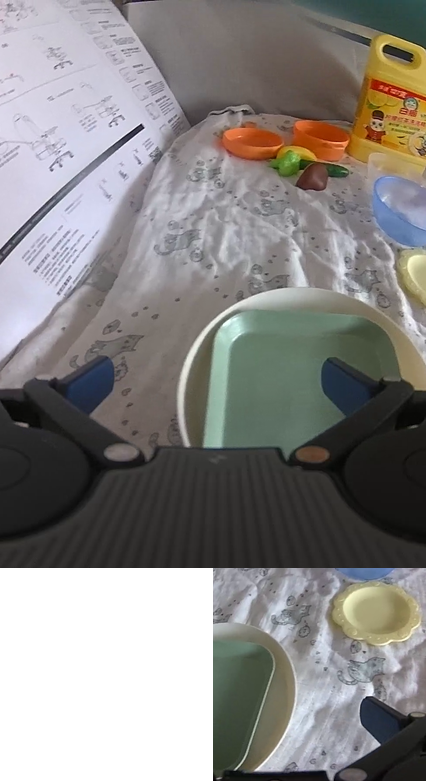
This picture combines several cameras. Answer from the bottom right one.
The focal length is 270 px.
From where the camera sits, does the small yellow scalloped plate at column 376, row 613 lie nearer than the round cream plate at column 282, row 680? Reply YES or NO.

NO

What's the camera's distance to the point at column 286, row 630? In cm, please. Leave out the unit.

28.8

Camera-to-point at column 384, row 596 range? In cm, please. Leave out the unit.

30.1

Who is nearer to the camera, the point at column 379, row 712 or the point at column 288, row 780?

point at column 288, row 780

Depth reading at the point at column 354, row 757? In cm, please. Leave out the unit.

21.0

